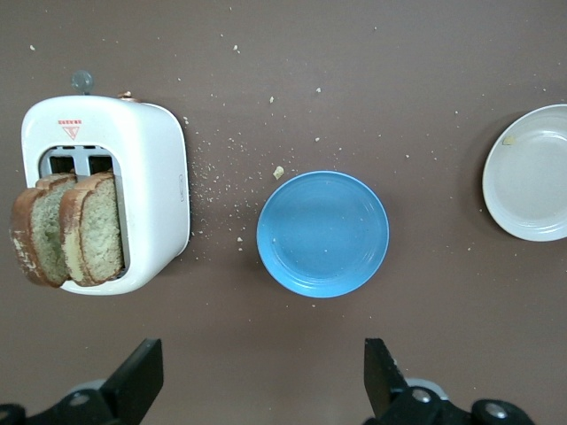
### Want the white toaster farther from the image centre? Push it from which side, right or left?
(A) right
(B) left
(A) right

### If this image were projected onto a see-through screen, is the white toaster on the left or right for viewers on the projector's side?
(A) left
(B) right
(A) left

